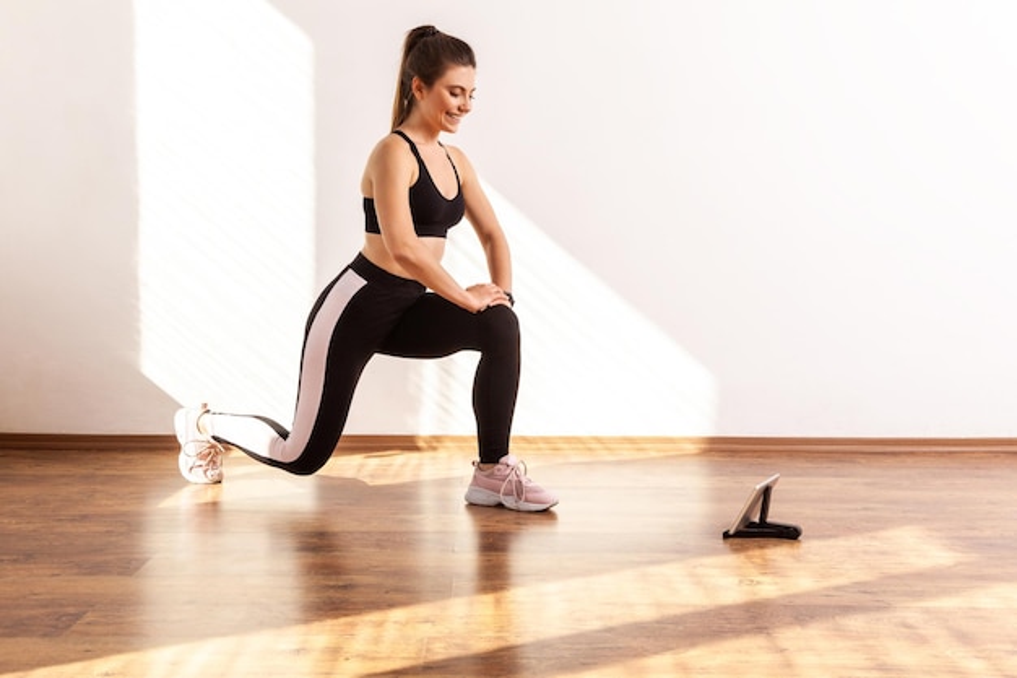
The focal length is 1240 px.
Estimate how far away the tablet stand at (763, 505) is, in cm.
274.4
